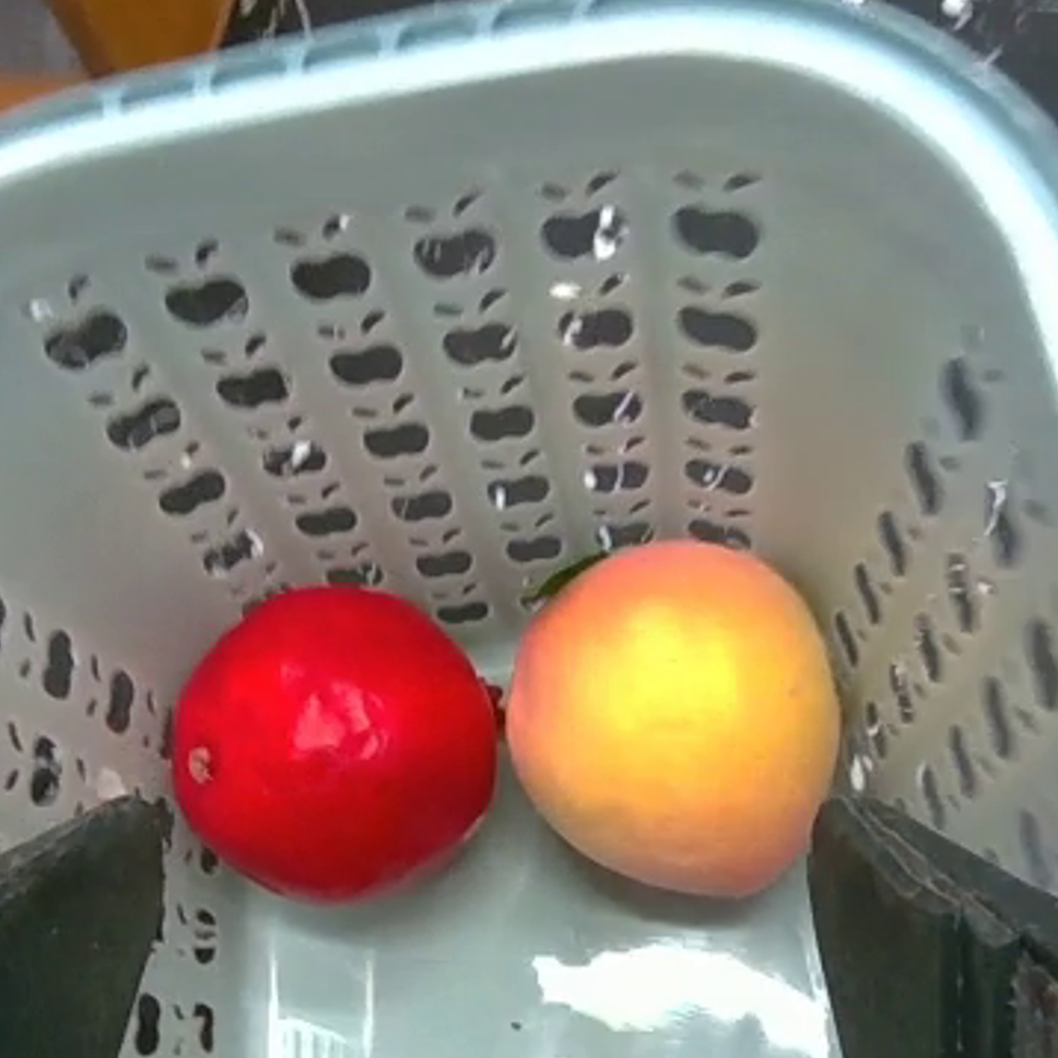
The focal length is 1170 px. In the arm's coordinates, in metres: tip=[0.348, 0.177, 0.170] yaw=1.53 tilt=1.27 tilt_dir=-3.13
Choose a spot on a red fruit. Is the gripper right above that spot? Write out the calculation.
Red fruit: at (332, 728)
Going straight down, the gripper lands at: (603, 984)
Offset right in the picture ≈ -0.049 m
Offset up in the picture ≈ 0.044 m
Picture right, in the arm's axes = (cos(yaw), sin(yaw)) = (cos(1.53), sin(1.53)) = (0.041, 0.999)
Picture up, in the arm's axes = (-sin(yaw), cos(yaw)) = (-0.999, 0.041)
Move = offset right * picture right + offset up * picture up = -0.049 * (0.041, 0.999) + 0.044 * (-0.999, 0.041) = (-0.046, -0.047) m
New position = tip + move = (0.348, 0.177) + (-0.046, -0.047) = (0.302, 0.130) m
Distance to move = sqrt((-0.046)^2 + (-0.047)^2) = 0.066 m
Lined up (within 0.02 m)? 0.066 >= 0.02, so no
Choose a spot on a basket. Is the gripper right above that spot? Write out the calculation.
Basket: at (432, 305)
Going straight down, the gripper lands at: (603, 984)
Offset right in the picture ≈ -0.015 m
Offset up in the picture ≈ 0.102 m
Picture right, in the arm's axes = (cos(yaw), sin(yaw)) = (cos(1.53), sin(1.53)) = (0.041, 0.999)
Picture up, in the arm's axes = (-sin(yaw), cos(yaw)) = (-0.999, 0.041)
Move = offset right * picture right + offset up * picture up = -0.015 * (0.041, 0.999) + 0.102 * (-0.999, 0.041) = (-0.103, -0.011) m
New position = tip + move = (0.348, 0.177) + (-0.103, -0.011) = (0.245, 0.166) m
Distance to move = sqrt((-0.103)^2 + (-0.011)^2) = 0.104 m
Lined up (within 0.02 m)? 0.104 >= 0.02, so no
